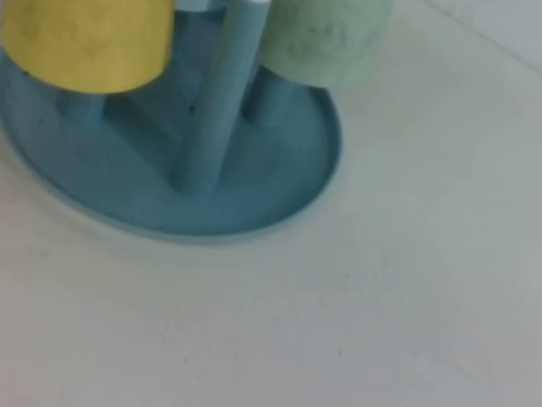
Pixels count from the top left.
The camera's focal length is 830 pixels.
The estimated depth of point (x=265, y=146) from the camera is 46.6cm.
The distance from the camera to point (x=304, y=95) is 50.1cm.
The distance between the camera and point (x=282, y=377) comes out to 38.0cm.
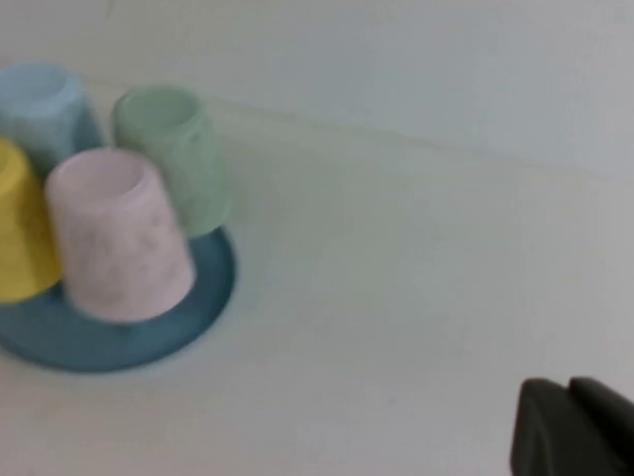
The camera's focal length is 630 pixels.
The estimated depth of point (x=41, y=284) from the camera is 38.4cm.
The distance from the camera to point (x=270, y=238) is 51.2cm.
The distance between the camera and point (x=628, y=20) comes out to 50.3cm.
